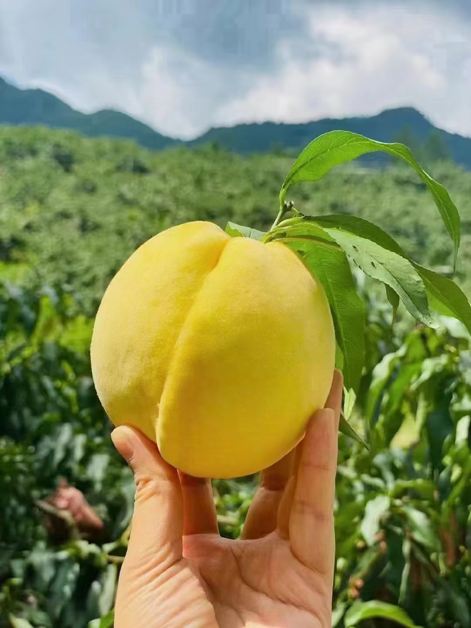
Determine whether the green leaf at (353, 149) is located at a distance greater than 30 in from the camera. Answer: Nope
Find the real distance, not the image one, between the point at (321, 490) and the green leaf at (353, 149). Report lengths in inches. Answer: 5.5
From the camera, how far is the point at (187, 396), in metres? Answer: 0.342
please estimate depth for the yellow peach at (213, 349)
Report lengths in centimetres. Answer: 34.0
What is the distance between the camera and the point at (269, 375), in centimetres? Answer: 34.0
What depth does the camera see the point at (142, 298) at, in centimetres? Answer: 35.2
